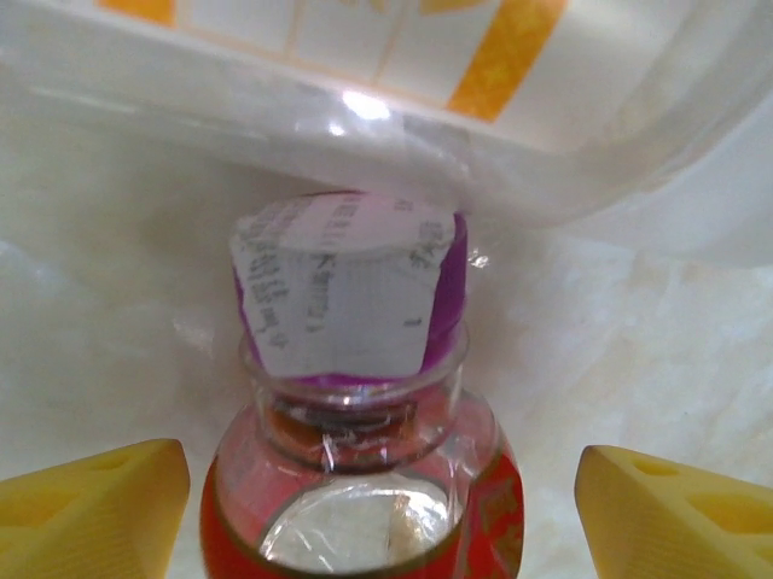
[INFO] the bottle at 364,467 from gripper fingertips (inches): 1.2
